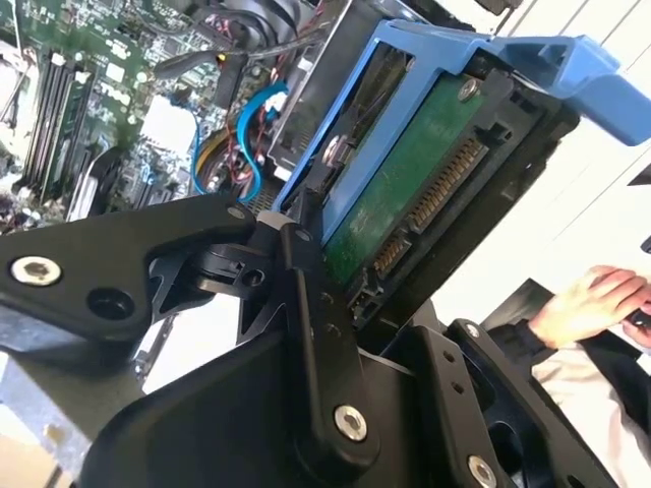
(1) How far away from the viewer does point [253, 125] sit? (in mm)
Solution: 328 millimetres
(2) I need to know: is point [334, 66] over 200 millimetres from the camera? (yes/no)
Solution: yes
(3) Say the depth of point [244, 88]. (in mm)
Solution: 362 millimetres
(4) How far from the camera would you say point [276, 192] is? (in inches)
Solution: 14.1 inches
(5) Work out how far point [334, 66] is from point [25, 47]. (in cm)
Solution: 29.5 centimetres
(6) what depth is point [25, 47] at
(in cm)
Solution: 34.7 centimetres
